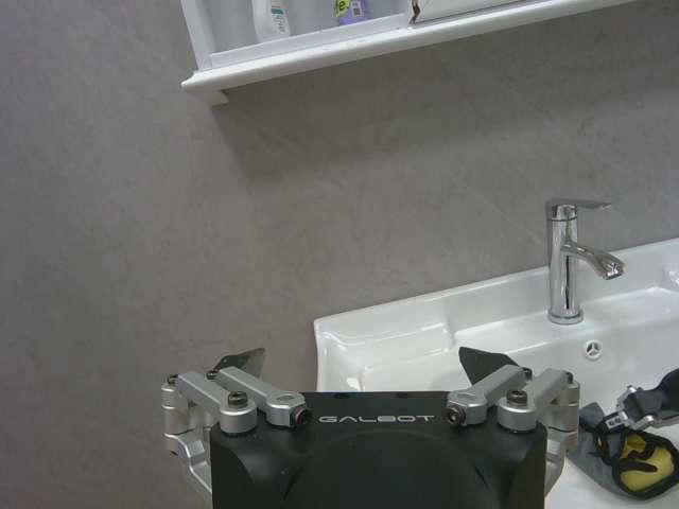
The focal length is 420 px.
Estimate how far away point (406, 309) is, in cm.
68.5
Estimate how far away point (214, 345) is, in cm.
70.9
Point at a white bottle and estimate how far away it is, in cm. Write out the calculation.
Location: (270, 16)
Opposite edges: (253, 21), (287, 16)
Size in the image = sqrt((287 - 253)**2 + (21 - 16)**2) = 34 px
Actual size ~ 4.4 cm
Distance from the camera = focal length * actual size / size in the image = 420 * 4.4 / 34 = 54.4 cm
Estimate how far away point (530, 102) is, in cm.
65.0
